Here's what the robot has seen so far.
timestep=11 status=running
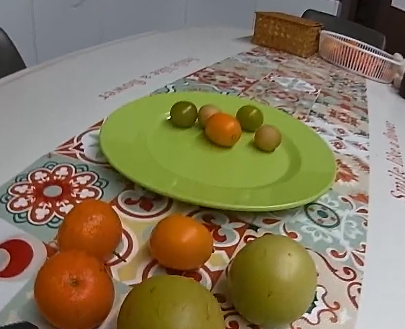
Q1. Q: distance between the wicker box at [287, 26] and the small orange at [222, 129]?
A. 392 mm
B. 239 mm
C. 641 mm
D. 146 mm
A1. C

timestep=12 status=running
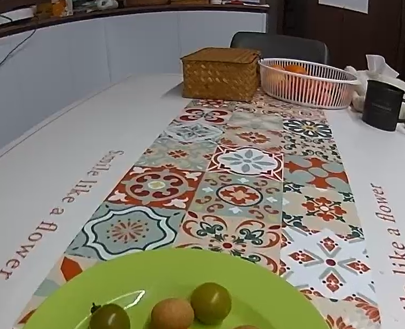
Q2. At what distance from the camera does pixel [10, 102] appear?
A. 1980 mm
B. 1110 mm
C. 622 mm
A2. B

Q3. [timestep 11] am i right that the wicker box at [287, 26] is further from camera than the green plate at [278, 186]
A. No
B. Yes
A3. B

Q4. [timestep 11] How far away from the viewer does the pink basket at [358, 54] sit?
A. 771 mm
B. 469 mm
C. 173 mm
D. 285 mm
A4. A

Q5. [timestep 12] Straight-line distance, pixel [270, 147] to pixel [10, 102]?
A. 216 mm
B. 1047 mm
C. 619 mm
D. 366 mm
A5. B

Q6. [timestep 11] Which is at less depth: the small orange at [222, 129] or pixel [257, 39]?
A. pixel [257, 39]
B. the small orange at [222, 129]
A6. B

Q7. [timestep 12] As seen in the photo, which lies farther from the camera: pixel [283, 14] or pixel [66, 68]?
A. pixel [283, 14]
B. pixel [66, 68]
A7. A

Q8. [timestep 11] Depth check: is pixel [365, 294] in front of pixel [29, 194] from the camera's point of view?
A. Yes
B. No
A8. A

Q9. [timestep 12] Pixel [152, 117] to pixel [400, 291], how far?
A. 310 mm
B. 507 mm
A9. B

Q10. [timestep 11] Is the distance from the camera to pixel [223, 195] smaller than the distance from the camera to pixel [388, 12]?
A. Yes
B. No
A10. A

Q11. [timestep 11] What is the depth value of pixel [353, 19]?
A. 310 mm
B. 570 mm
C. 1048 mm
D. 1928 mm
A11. D

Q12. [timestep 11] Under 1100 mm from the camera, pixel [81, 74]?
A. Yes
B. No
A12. A

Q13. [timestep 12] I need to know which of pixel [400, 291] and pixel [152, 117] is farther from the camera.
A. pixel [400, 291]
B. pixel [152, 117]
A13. B

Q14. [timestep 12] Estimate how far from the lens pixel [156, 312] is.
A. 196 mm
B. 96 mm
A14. A

